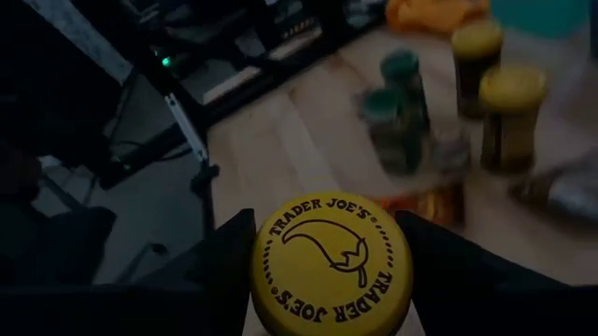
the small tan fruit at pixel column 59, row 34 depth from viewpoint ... Not in view.
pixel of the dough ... No dough in this image.
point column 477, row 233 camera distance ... 29.4cm.
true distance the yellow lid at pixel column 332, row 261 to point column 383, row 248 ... 1.5cm.
